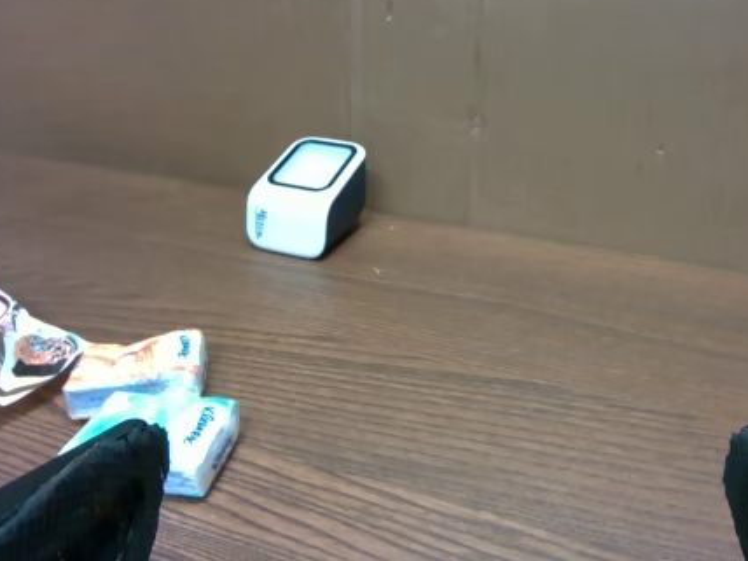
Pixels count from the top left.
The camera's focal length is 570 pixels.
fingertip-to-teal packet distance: 269 millimeters
